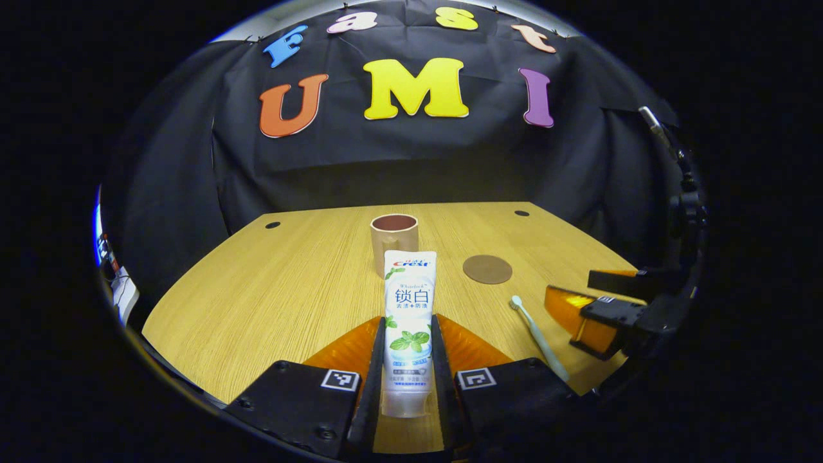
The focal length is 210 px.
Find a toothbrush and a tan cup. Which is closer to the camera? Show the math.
Toothbrush: at (539, 335), depth ≈ 18.0 cm
Tan cup: at (393, 239), depth ≈ 28.6 cm
Comparison: 18.0 < 28.6
Answer: toothbrush
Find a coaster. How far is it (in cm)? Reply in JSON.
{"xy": [487, 269], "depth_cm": 32.6}
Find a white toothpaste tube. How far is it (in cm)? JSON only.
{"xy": [409, 321], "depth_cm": 12.2}
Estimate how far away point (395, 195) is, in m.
0.671
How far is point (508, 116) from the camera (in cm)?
52.8
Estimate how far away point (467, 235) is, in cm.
44.7
